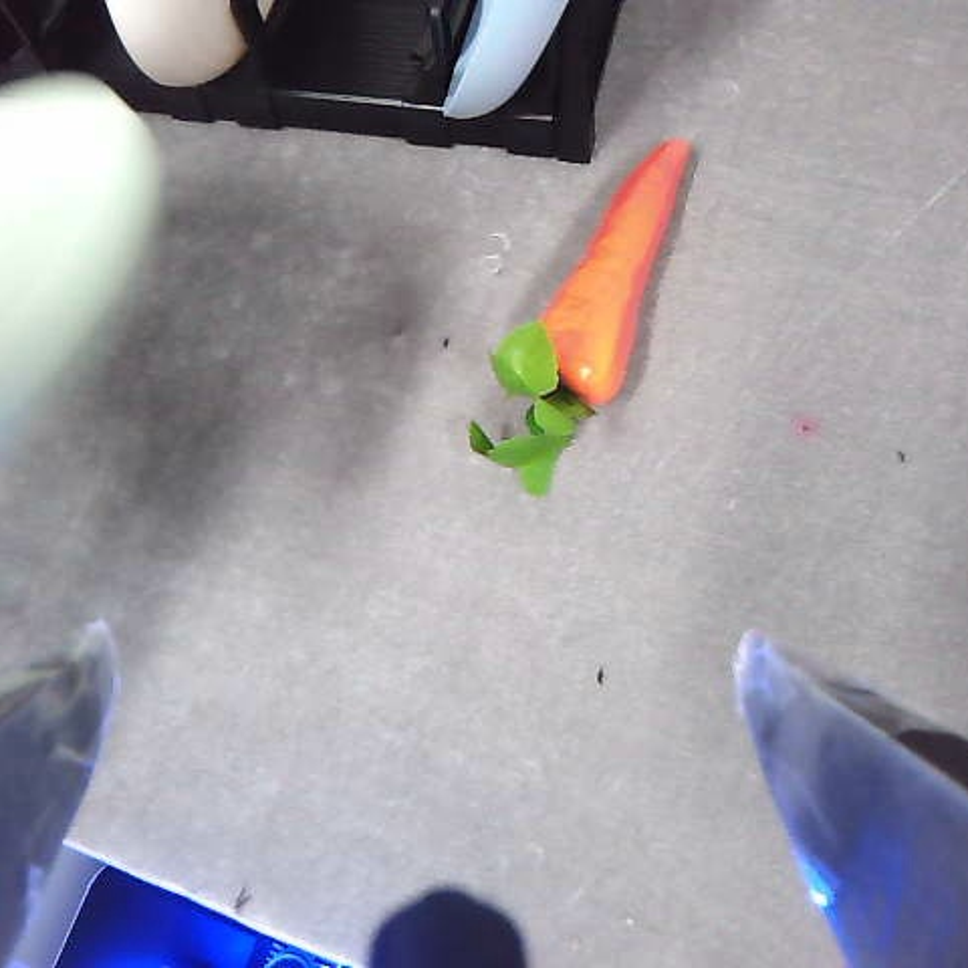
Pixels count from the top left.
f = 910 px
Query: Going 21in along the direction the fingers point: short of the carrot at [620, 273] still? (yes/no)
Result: No
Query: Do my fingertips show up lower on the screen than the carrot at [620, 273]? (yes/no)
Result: Yes
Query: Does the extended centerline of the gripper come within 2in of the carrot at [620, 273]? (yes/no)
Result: No
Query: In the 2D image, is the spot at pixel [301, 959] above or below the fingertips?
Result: Below
